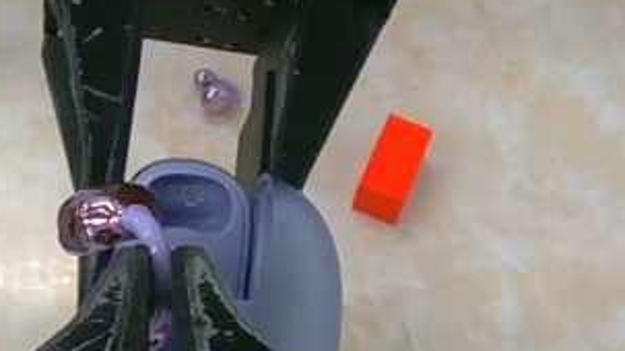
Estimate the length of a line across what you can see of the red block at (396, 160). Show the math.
Real size ≈ 5.4 cm
Edges: (373, 215), (413, 122)
Apparent size = √((413 - 373)² + (215 - 122)²) = 101 px
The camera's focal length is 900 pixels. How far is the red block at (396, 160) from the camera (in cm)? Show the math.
Depth = focal length · real size / apparent size = 900 · 5.4 / 101 = 48.1 cm
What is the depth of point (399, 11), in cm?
55.0
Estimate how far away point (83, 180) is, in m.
0.190
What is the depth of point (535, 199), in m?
0.480
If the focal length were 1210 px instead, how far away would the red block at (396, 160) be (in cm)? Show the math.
Depth = focal length · real size / apparent size = 1210 · 5.4 / 101 = 64.7 cm
